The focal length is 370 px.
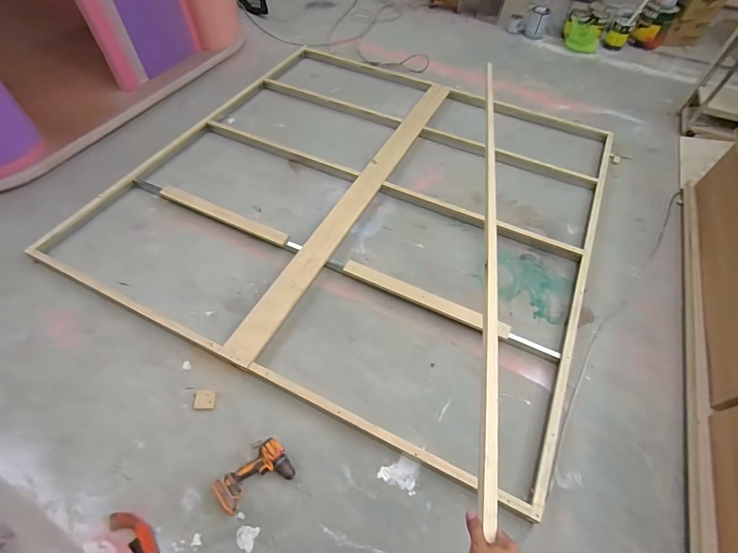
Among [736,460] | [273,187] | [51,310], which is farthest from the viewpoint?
[273,187]

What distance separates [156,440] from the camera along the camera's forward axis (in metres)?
1.289

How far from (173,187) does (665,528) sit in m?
2.370

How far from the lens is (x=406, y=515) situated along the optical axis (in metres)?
1.197

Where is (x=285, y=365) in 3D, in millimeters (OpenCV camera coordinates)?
(-327, 348, 1454)

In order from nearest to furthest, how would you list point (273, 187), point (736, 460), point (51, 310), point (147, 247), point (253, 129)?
point (736, 460)
point (51, 310)
point (147, 247)
point (273, 187)
point (253, 129)

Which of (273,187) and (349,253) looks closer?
(349,253)

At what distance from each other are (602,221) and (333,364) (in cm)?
146.7

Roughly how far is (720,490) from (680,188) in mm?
1564

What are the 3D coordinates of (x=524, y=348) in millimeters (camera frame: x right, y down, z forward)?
(625, 289, 1487)

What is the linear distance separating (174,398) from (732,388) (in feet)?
6.357

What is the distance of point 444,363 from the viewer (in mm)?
1474

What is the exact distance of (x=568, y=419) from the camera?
4.397ft

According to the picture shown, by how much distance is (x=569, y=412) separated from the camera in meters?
1.362

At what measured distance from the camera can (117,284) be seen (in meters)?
1.616

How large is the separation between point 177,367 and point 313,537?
0.781 m

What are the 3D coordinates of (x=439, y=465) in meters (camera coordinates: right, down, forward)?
(0.237, 0.635, 1.246)

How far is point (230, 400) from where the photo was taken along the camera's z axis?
4.465ft

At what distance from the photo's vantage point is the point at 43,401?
1.318 m

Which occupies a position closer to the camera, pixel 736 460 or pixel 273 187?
pixel 736 460

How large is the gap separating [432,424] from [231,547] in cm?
75.2

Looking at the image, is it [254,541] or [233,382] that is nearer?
[254,541]

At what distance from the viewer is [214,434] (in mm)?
1304
